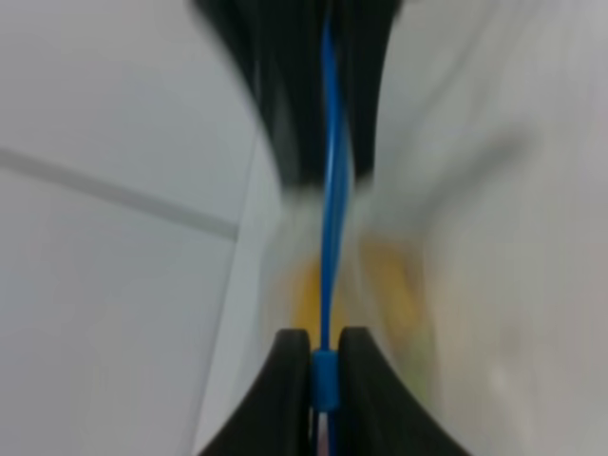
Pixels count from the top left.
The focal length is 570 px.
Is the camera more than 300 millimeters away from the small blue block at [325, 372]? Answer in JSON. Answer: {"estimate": false}
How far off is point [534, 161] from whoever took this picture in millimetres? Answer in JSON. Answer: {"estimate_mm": 238}
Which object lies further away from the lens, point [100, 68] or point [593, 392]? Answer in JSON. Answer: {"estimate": "point [100, 68]"}
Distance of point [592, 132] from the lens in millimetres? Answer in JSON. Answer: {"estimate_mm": 219}
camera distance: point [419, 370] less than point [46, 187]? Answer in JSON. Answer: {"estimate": true}
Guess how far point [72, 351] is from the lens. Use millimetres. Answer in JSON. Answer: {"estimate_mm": 396}
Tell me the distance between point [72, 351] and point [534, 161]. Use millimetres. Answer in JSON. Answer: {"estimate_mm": 318}
